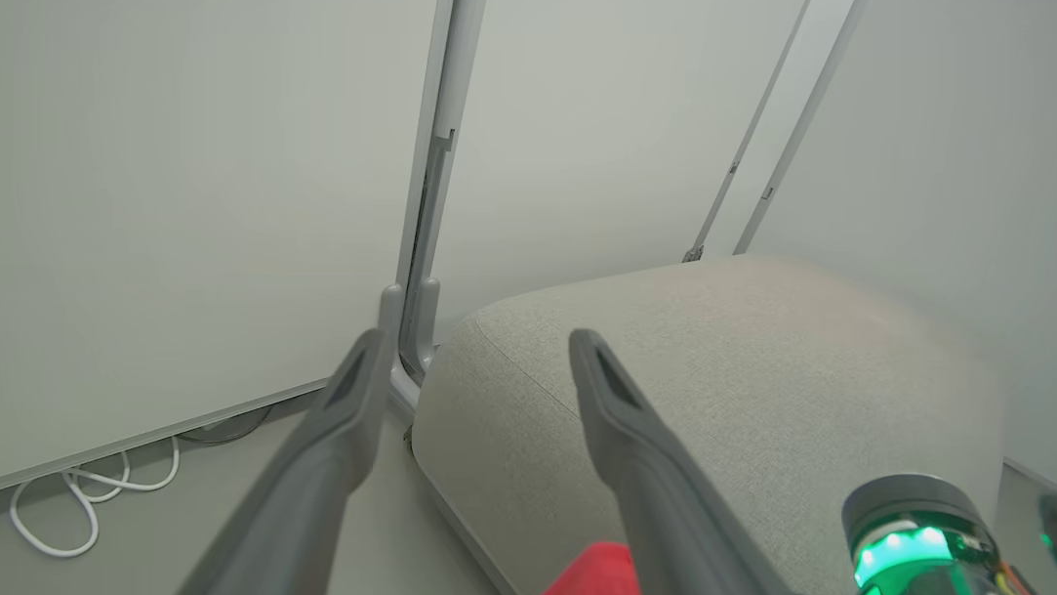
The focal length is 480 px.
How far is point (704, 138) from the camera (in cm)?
124.3
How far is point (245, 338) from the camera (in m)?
0.672
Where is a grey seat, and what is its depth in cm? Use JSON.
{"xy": [821, 393], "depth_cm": 53.1}
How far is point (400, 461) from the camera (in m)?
0.790
